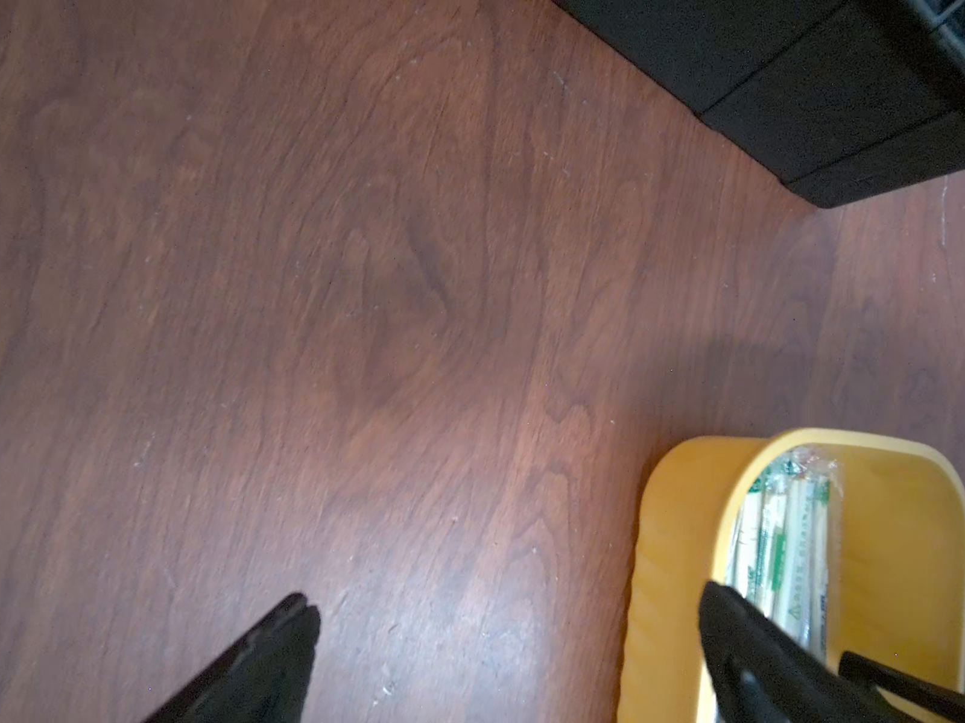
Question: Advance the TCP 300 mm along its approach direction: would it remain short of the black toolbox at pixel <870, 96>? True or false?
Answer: false

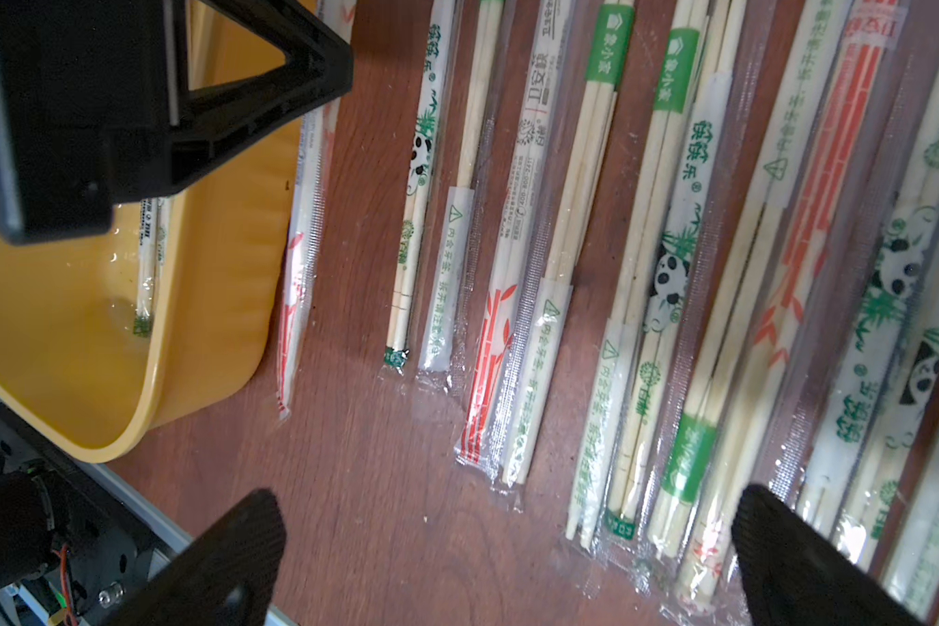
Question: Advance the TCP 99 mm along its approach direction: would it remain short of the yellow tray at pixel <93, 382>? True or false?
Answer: true

